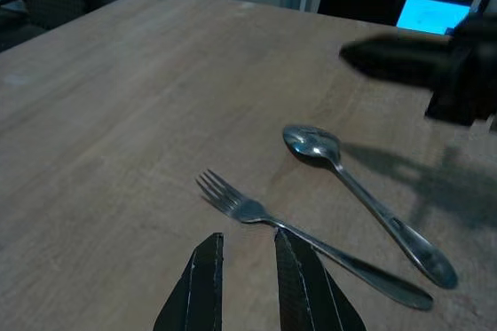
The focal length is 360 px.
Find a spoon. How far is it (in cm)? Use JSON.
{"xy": [312, 144], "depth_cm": 31.8}
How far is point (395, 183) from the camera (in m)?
0.291
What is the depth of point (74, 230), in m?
0.263
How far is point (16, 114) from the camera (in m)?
0.373
